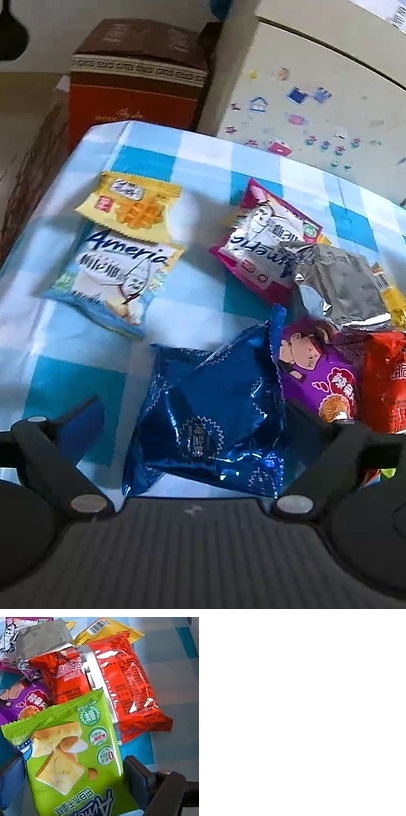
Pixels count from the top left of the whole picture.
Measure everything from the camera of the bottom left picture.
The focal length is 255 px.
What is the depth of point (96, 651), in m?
0.200
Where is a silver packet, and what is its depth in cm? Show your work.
Location: (42, 640)
Endpoints: (14, 650), (67, 628)
Size in the image = √((67 − 14)² + (650 − 628)²) = 57 px
Real size ≈ 5.7 cm
Depth = focal length × real size / size in the image = 255 × 5.7 / 57 = 25.5 cm
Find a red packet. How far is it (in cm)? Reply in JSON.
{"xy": [124, 685], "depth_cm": 19.3}
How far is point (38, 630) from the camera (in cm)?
25.5
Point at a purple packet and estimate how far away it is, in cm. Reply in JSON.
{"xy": [18, 702], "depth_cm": 22.9}
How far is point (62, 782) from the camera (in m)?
0.119
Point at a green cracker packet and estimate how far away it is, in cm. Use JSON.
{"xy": [72, 753], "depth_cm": 12.4}
